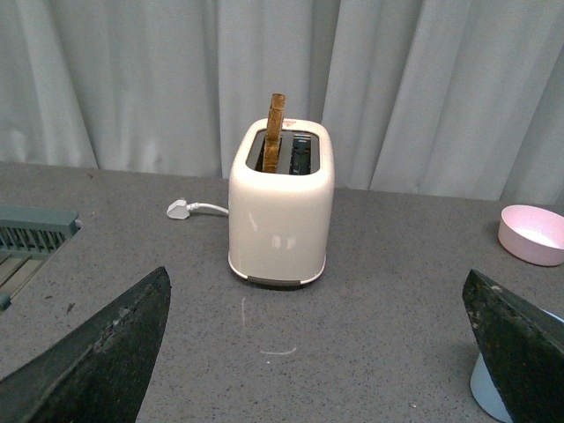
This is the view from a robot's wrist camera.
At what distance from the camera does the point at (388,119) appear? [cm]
approximately 64.8 cm
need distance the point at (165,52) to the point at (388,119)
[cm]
approximately 41.2 cm
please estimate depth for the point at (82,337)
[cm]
approximately 7.0 cm
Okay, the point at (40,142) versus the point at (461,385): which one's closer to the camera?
the point at (461,385)
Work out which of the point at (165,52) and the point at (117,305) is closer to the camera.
the point at (117,305)
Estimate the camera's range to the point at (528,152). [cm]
approximately 66.6 cm
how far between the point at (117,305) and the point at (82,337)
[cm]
approximately 1.1 cm
